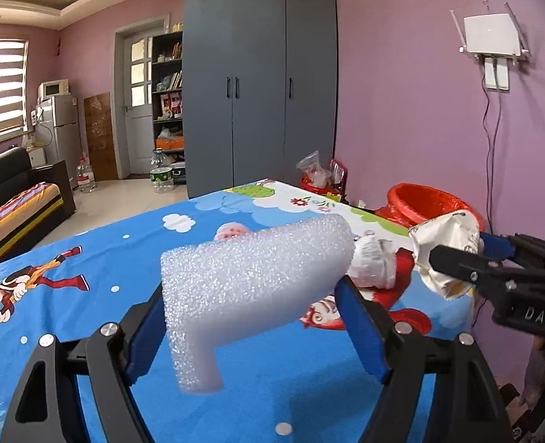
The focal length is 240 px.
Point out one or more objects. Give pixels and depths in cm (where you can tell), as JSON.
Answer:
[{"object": "paper bag", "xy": [442, 242]}, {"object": "red-lined bin", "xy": [427, 202], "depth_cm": 58.8}, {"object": "white foam block", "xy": [253, 273], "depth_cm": 9.6}, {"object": "blue cartoon cloth", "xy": [100, 234], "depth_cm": 38.6}]

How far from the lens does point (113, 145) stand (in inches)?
100.54

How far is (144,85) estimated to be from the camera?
245.4 cm

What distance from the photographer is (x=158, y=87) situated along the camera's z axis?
2081 mm

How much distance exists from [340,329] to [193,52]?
1965mm

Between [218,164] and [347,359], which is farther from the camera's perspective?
[218,164]

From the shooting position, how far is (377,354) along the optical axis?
2.54 inches

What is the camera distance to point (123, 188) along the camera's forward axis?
243.6 centimetres

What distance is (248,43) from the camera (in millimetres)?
1445

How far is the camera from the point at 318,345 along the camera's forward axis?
21.9 cm

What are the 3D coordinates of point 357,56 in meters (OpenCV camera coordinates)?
(0.549, -1.014, 1.181)

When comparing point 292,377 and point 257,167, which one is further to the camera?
point 257,167

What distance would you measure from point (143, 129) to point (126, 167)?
1.911 feet

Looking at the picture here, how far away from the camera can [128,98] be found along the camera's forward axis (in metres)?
2.499

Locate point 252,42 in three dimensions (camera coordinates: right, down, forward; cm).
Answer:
(-12.4, -133.1, 144.5)

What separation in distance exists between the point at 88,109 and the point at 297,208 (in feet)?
11.073

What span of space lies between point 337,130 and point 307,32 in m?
0.829

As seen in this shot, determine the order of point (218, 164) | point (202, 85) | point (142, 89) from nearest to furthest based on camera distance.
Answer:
point (202, 85)
point (218, 164)
point (142, 89)
